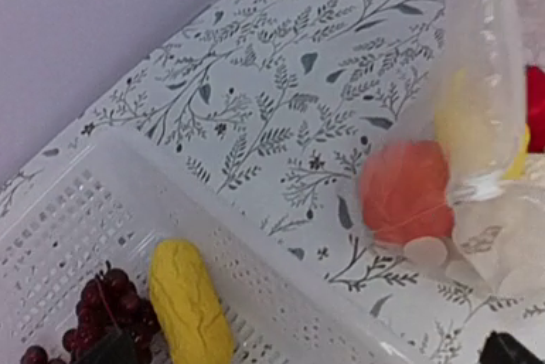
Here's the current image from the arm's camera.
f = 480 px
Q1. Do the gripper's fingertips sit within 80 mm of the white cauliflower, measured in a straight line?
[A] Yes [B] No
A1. [B]

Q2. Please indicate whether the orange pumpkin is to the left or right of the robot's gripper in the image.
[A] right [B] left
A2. [A]

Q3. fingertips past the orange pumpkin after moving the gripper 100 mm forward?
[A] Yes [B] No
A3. [B]

